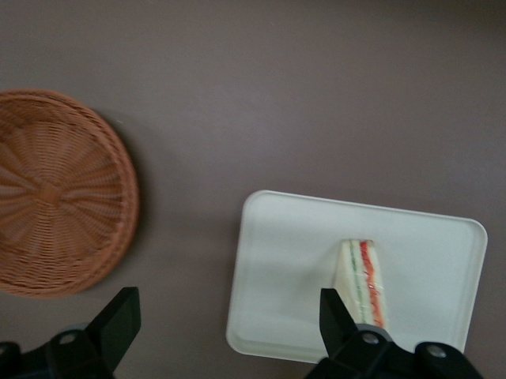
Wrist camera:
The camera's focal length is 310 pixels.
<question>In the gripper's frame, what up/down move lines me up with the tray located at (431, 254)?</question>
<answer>Down by 9.4 centimeters.</answer>
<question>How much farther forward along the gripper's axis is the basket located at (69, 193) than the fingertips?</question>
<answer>30.3 centimeters.</answer>
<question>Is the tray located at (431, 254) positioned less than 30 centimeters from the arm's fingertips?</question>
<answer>No.</answer>
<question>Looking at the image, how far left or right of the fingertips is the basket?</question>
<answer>Left by 26.7 centimeters.</answer>
